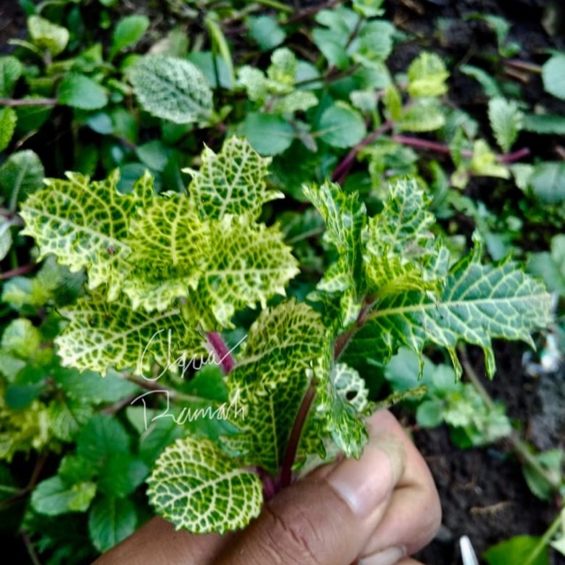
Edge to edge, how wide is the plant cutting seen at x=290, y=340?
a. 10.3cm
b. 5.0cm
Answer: a.
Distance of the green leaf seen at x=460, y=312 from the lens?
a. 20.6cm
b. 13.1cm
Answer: a.
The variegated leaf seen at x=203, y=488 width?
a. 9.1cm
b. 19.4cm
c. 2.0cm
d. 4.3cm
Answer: c.
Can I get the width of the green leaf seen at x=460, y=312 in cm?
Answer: 2.5cm
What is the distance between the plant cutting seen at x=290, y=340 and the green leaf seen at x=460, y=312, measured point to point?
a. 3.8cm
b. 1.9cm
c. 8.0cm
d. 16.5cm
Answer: a.
